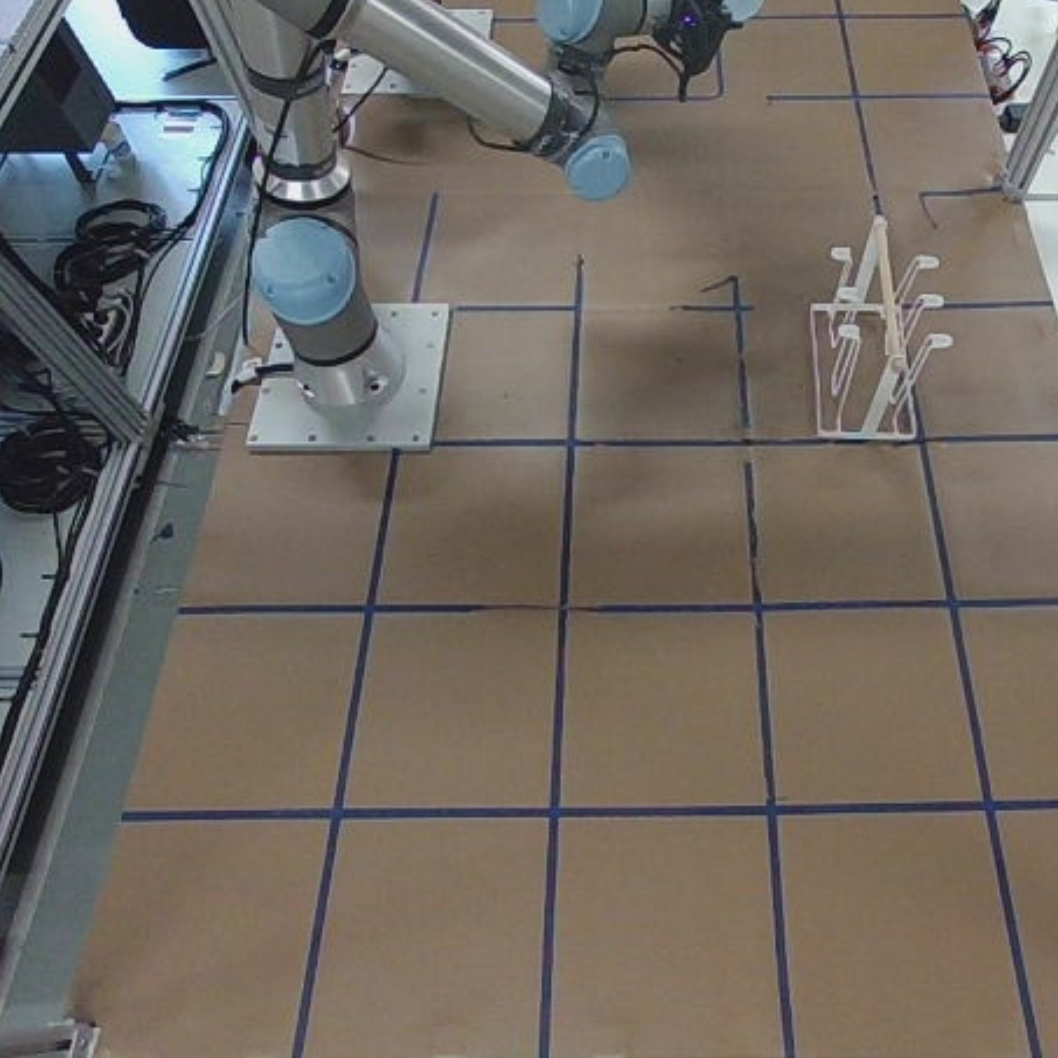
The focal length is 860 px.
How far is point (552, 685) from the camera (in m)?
1.014
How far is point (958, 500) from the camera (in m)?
1.130
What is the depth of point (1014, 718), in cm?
98.7
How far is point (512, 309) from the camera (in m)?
1.300
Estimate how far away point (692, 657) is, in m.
1.031
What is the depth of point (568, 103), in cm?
93.7
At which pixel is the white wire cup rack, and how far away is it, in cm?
(860, 388), 120.2 cm
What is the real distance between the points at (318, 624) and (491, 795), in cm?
30.4
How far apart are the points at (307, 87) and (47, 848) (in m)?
1.590
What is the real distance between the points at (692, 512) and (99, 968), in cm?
80.2
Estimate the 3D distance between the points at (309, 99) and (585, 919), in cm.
94.4
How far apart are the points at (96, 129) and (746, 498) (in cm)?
221.6
